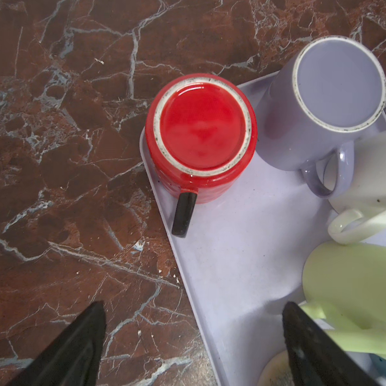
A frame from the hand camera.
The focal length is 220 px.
Query: Do you need to move left to be aligned with the lavender mug at <334, 87>?
A: No B: Yes
Result: A: No
Query: What horizontal-and-vertical displacement aligns the gripper with the glossy red mug at <203, 133>?
A: right: 0.7 cm, then down: 5.3 cm B: right: 0.7 cm, then up: 5.3 cm
Result: B: right: 0.7 cm, then up: 5.3 cm
Query: How far must I push the gripper forward so the fingertips line up with the lavender plastic tray at <239, 234>?
A: 12.5 cm B: 6.9 cm
Result: A: 12.5 cm
Query: State whether the lavender plastic tray at <239, 234> appears left or right of the gripper.
A: left B: right
Result: B: right
Query: How far forward along the approach axis does the lavender mug at <334, 87> sit relative to the gripper's fingertips?
A: 41.1 cm B: 21.9 cm C: 11.7 cm
Result: C: 11.7 cm
